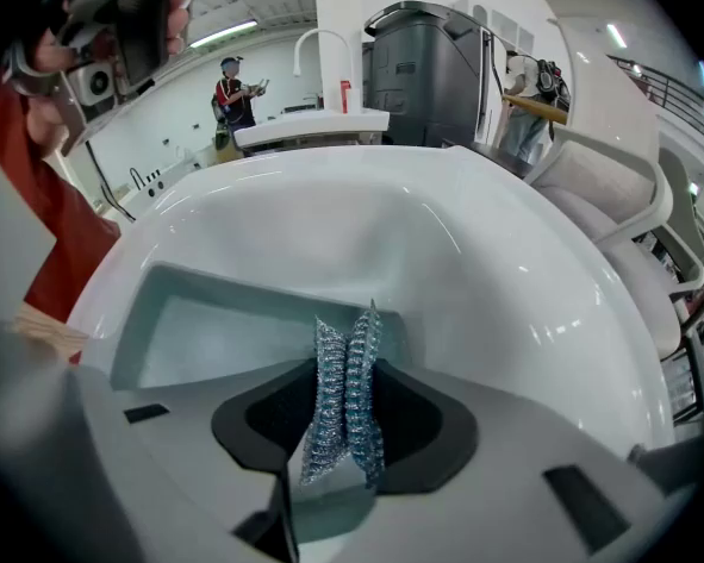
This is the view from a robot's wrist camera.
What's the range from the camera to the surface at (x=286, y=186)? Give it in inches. The surface at (x=286, y=186) sits about 6 in away.
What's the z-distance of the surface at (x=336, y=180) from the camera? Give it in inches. It's 6 in away.
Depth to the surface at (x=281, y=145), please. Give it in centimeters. That's 47 cm.
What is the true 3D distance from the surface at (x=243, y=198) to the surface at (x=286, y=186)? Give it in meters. approx 0.04 m
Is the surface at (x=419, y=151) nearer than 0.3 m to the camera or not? yes
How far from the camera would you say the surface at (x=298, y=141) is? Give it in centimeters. Estimated at 46 cm.
